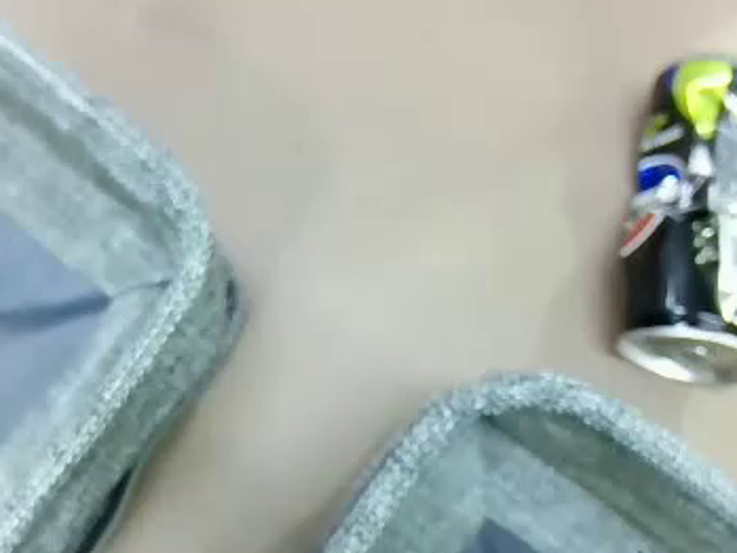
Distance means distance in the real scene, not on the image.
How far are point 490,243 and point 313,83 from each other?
0.282 ft

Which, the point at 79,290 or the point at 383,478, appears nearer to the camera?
the point at 383,478

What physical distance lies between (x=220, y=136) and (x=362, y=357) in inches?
3.63

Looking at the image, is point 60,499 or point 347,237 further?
point 347,237

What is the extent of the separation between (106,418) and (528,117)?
194 millimetres

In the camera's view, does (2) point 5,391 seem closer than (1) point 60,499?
No

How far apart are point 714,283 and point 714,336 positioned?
17mm

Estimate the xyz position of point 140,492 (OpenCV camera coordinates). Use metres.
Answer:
(-0.072, 0.067, 0.231)

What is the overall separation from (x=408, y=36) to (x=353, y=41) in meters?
0.021

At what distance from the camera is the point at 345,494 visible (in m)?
0.241

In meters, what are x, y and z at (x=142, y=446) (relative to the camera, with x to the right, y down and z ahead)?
(-0.063, 0.047, 0.207)

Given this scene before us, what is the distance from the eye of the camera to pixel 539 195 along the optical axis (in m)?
0.277

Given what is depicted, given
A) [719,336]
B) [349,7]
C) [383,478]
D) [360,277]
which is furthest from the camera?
[349,7]

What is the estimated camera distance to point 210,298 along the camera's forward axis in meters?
0.194

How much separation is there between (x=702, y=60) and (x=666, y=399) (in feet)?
0.403

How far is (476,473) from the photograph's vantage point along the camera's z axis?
0.772ft

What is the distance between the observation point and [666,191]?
25.1 centimetres

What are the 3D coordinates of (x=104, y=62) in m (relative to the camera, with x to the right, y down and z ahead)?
(-0.096, -0.082, 0.270)

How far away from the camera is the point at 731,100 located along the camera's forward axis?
0.247m

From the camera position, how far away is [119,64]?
271 millimetres

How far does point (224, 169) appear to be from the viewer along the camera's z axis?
0.265 m

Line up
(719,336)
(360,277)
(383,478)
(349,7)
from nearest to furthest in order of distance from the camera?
(383,478)
(719,336)
(360,277)
(349,7)

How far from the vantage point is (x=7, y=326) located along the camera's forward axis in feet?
0.775
